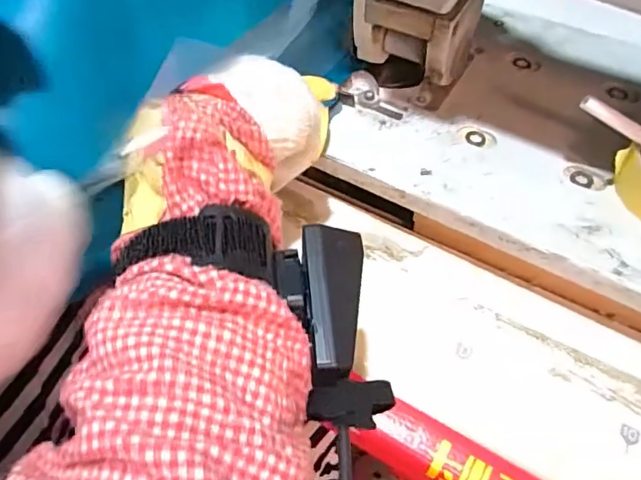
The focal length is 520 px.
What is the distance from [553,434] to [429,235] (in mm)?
150

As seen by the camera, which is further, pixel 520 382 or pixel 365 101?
pixel 365 101

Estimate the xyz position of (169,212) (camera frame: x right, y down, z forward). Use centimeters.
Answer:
(-6.1, -1.2, 20.8)

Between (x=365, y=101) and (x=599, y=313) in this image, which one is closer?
(x=599, y=313)

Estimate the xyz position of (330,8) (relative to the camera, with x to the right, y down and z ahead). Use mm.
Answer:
(8, -187, 412)

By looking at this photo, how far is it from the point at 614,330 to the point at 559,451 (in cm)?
9.5

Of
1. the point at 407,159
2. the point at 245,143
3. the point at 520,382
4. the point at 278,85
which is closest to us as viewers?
the point at 245,143

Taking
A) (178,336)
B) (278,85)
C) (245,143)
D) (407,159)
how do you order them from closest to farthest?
(178,336) → (245,143) → (278,85) → (407,159)

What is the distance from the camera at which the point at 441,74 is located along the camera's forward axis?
1.196ft

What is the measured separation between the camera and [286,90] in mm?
291

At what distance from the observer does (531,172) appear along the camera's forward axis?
0.35 m

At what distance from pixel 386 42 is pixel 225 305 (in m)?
0.29

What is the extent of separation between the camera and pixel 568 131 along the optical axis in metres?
0.38

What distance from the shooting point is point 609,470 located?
298 mm

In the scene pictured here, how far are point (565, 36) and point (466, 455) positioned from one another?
1.147 ft

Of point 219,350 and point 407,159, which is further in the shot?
point 407,159

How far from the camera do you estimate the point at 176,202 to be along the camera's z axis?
0.21 metres

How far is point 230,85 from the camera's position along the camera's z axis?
10.83 inches

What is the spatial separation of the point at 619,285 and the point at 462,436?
12.7 centimetres

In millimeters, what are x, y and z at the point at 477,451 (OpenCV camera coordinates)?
(89, 120, 300)

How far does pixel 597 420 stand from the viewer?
31.4 centimetres

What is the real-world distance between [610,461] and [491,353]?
0.277 feet

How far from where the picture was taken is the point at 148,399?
157 mm
